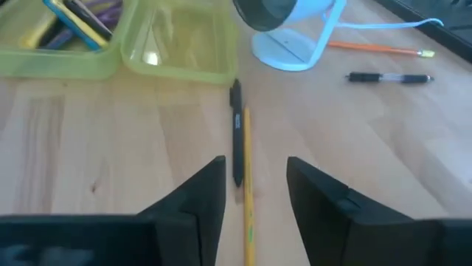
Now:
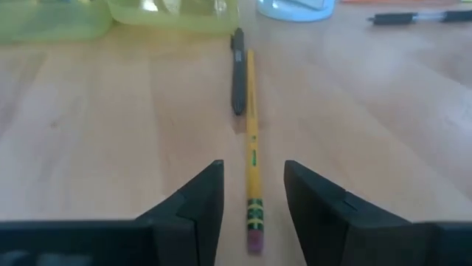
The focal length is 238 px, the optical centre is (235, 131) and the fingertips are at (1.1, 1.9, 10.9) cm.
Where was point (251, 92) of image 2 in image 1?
[248, 162]
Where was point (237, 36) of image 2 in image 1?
[236, 91]
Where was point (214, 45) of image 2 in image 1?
[213, 94]
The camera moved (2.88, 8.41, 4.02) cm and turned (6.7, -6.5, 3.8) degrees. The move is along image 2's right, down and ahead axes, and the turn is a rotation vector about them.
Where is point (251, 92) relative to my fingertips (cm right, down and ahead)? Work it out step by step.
Same point in image 1: (248, 162)
Lens distortion: small
With the camera's turn undone = (248, 162) rotated by (-6.7, 6.5, -3.8) degrees = (279, 190)
Shift in y = 190 - 92 = 98 px
Pixels from centre = 190 - 131 = 59 px
Depth = (focal length * move down - pixels from centre * move ahead) / shift = (238 * 8.41 - 59 * 4.02) / 98 = (2001.58 - 237.18) / 98 = 1764.4 / 98 = 18.0 cm
Right of the camera = (x - centre x) * depth / focal length = (251 - 235) * 18.0 / 238 = 1.2 cm
Down from the camera = (y - centre y) * depth / focal length = (92 - 131) * 18.0 / 238 = -2.9 cm
From the fingertips = (right, down, depth) - fingertips = (1.2, -2.9, 18.0) - (1.1, 1.9, 10.9) = (0.1, -4.8, 7.1) cm
Would the fingertips close on that exact spot? no
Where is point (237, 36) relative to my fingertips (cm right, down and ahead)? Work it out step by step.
Same point in image 1: (236, 91)
Lens distortion: small
With the camera's turn undone = (236, 91) rotated by (-6.7, 6.5, -3.8) degrees = (261, 118)
Shift in y = 118 - 36 = 82 px
Pixels from centre = 118 - 131 = -13 px
Depth = (focal length * move down - pixels from centre * move ahead) / shift = (238 * 8.41 - (-13) * 4.02) / 82 = (2001.58 - (-52.26)) / 82 = 2053.84 / 82 = 25.0 cm
Right of the camera = (x - centre x) * depth / focal length = (237 - 235) * 25.0 / 238 = 0.2 cm
Down from the camera = (y - centre y) * depth / focal length = (36 - 131) * 25.0 / 238 = -10.0 cm
From the fingertips = (right, down, depth) - fingertips = (0.2, -10.0, 25.0) - (1.1, 1.9, 10.9) = (-0.9, -11.9, 14.1) cm
Would the fingertips close on that exact spot? no
